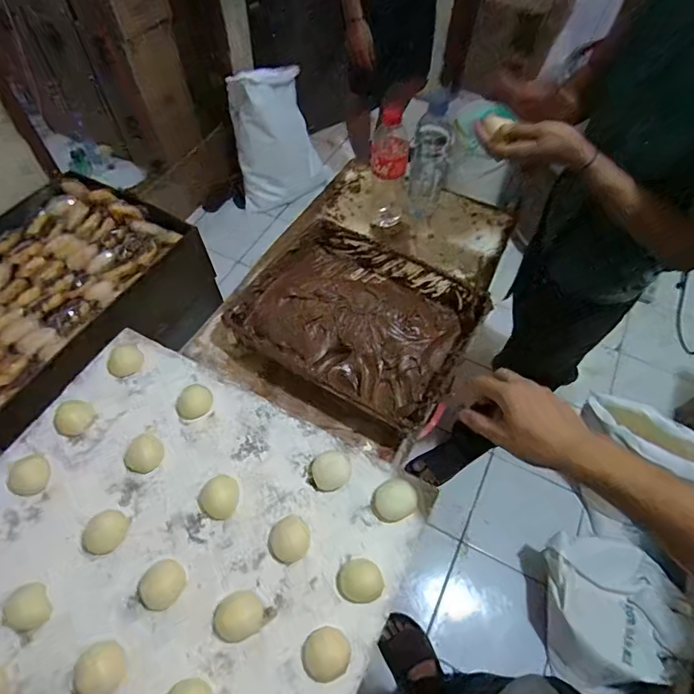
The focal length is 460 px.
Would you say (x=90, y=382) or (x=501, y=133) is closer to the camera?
(x=501, y=133)

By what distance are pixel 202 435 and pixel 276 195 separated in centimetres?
172.4

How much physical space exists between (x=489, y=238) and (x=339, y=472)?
564mm

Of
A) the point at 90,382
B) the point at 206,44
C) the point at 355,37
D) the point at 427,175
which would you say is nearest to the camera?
the point at 90,382

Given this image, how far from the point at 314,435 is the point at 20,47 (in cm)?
245.1

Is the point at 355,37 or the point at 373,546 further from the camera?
the point at 355,37

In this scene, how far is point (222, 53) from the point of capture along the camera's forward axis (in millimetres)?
1967

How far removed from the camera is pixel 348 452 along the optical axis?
0.67 metres

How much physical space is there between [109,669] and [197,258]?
1.06 m

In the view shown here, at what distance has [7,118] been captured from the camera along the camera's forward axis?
50.46 inches

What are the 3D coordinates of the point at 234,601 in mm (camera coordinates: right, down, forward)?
(-141, 318, 575)

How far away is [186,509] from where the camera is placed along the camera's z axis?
2.084ft

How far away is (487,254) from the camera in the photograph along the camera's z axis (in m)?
0.89

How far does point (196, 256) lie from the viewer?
1366mm

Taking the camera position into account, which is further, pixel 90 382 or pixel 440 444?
pixel 90 382

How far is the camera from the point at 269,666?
53.4 centimetres

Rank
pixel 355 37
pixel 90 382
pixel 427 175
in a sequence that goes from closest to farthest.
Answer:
pixel 90 382
pixel 427 175
pixel 355 37

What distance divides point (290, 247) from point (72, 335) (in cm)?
67.2

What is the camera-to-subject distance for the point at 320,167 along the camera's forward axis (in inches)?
90.26

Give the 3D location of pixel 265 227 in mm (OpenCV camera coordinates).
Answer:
(-403, -591, 2279)

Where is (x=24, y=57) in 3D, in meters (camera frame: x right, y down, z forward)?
(-1.458, -1.310, 2.082)

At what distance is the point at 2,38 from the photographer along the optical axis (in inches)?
79.68

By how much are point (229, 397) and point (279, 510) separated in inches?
7.71
